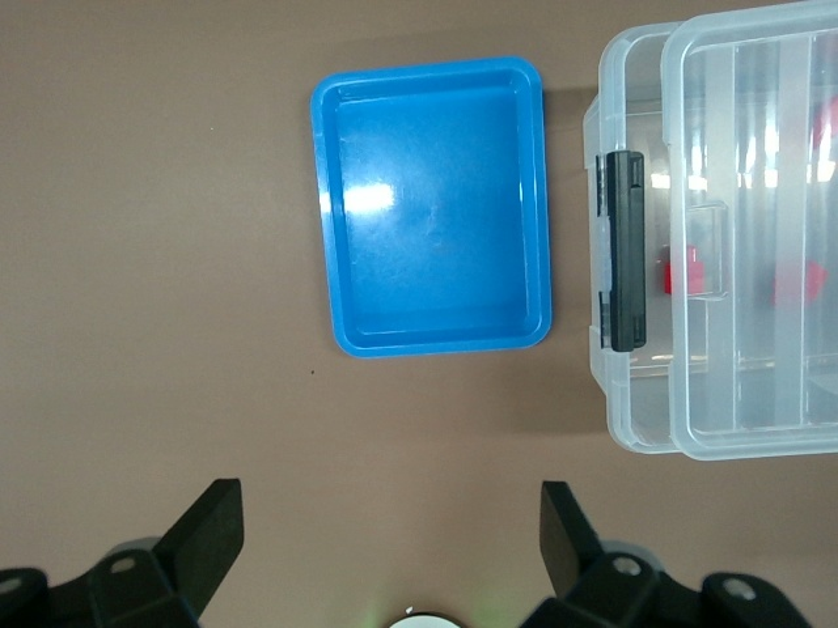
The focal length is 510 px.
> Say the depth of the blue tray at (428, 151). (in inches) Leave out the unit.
24.0
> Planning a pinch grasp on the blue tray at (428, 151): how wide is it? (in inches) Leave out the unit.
10.4
